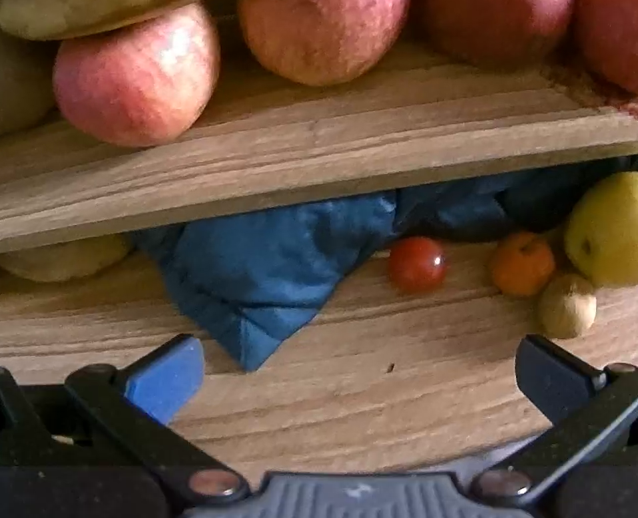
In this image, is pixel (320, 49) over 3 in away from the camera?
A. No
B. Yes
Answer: B.
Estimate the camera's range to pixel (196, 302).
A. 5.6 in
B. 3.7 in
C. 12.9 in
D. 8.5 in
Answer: D.
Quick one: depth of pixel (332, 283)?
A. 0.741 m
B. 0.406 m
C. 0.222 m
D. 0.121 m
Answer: C.
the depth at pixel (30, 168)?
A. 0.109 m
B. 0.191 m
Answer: B.
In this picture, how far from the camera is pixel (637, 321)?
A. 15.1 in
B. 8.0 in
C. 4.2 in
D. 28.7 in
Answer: B.
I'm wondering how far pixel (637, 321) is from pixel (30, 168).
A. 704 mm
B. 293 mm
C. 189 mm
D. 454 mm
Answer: B.
